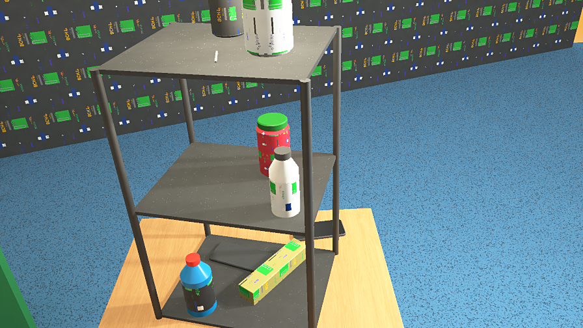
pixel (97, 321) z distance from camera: 90 inches
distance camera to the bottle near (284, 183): 34 inches
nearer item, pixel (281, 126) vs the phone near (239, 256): pixel (281, 126)
